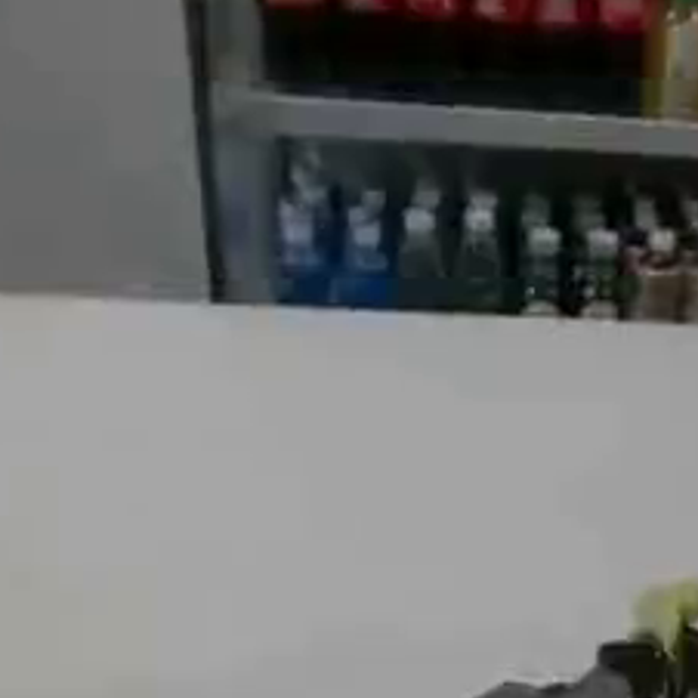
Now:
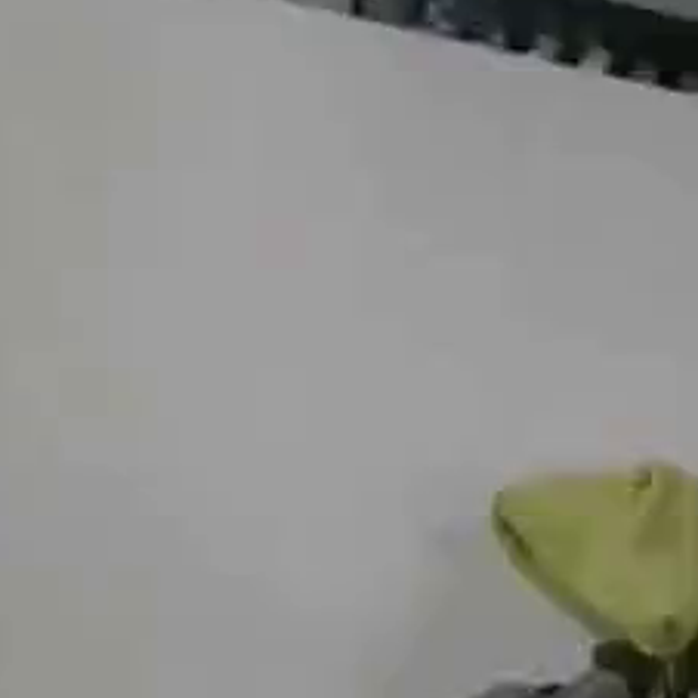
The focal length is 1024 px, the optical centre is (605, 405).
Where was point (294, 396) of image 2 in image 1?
out of view
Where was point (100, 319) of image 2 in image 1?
out of view
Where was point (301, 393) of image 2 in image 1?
out of view
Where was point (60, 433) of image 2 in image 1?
out of view
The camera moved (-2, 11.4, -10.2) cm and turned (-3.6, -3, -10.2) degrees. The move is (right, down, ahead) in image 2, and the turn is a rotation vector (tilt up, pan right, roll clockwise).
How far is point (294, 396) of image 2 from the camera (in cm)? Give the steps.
Same point in image 1: out of view, so can't triangulate
Estimated depth: about 29.7 cm
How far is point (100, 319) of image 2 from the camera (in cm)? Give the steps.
Same point in image 1: out of view, so can't triangulate
Estimated depth: about 30.7 cm
